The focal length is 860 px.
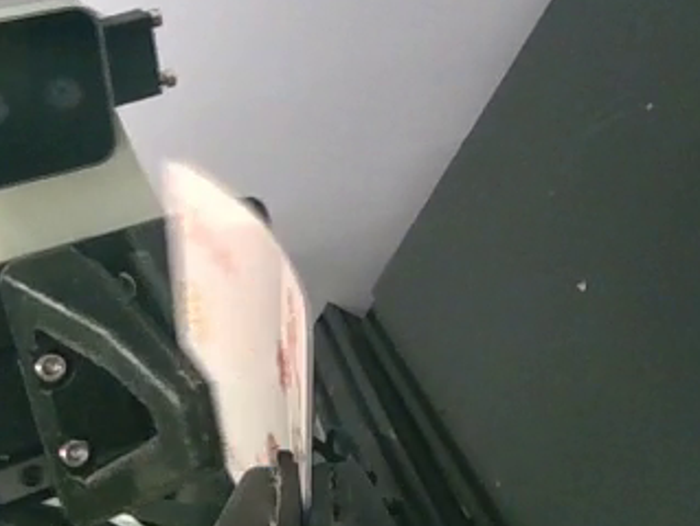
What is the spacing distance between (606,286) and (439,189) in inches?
10.35

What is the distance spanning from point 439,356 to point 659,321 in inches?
7.58

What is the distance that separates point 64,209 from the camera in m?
0.21

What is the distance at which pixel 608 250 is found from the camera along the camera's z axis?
1.550ft

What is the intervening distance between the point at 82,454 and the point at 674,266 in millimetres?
315

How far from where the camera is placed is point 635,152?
0.49 m

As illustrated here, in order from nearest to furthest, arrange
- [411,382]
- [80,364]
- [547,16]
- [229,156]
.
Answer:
1. [80,364]
2. [411,382]
3. [547,16]
4. [229,156]

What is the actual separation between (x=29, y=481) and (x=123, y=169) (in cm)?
8.4

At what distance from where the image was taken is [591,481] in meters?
0.41

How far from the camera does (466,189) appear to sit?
0.66 metres

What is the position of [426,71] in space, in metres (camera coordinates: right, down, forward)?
(0.066, -0.167, 0.744)

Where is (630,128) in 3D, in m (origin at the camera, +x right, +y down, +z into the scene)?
(0.162, -0.079, 0.507)

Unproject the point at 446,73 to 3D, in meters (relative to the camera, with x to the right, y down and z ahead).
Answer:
(0.083, -0.166, 0.748)

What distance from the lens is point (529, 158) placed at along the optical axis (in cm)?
59.4

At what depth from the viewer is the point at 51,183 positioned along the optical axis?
212 mm

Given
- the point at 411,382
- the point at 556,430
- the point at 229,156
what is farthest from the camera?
the point at 229,156

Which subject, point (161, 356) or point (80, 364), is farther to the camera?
point (80, 364)

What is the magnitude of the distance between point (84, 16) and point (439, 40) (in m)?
0.57

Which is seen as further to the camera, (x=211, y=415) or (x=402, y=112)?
(x=402, y=112)

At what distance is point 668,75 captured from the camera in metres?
0.50

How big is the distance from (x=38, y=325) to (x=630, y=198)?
369 millimetres

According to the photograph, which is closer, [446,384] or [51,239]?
[51,239]

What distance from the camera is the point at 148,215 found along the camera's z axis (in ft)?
0.73
